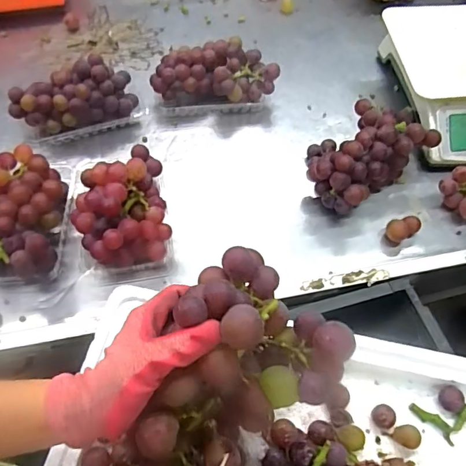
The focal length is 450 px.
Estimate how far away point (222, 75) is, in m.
0.685
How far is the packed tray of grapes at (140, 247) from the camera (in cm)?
57.5
